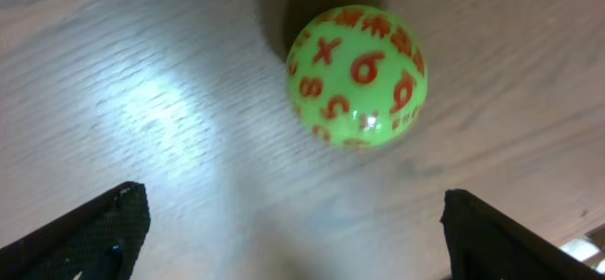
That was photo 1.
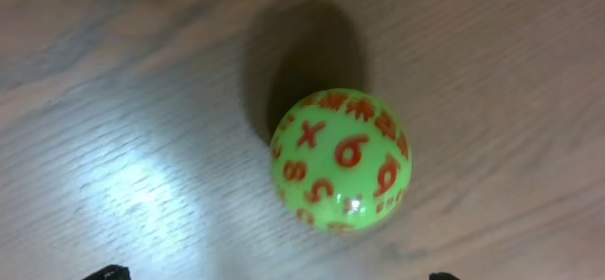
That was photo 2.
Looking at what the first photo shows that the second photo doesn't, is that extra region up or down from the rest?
Down.
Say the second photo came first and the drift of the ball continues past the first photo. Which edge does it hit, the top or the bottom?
The top.
